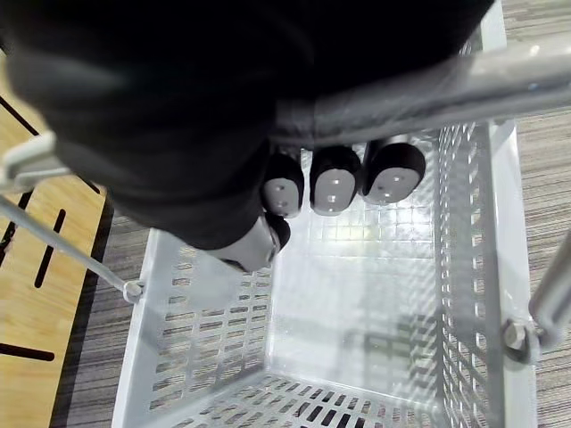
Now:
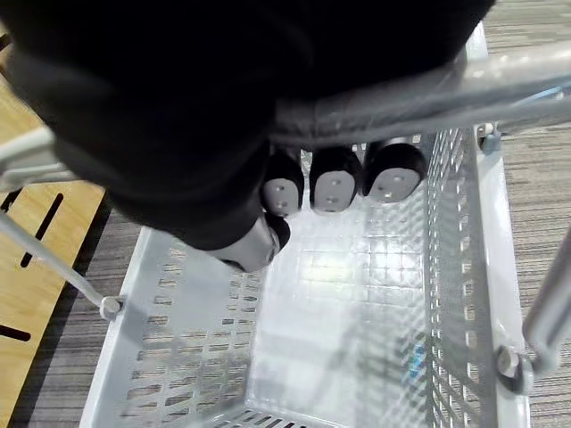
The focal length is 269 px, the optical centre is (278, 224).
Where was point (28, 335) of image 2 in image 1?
[51, 355]
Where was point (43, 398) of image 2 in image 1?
[73, 414]
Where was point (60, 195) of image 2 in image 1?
[64, 212]
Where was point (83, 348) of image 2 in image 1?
[106, 360]
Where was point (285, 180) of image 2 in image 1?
on the gripper
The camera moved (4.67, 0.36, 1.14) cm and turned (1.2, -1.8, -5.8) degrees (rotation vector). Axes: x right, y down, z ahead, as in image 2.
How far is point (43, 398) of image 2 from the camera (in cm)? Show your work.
In image 1: (73, 414)
Lens distortion: too large to triangulate
Estimated depth: about 60.6 cm
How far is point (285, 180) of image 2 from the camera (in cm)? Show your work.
In image 1: it moves with the camera, so can't triangulate
Estimated depth: about 8.8 cm
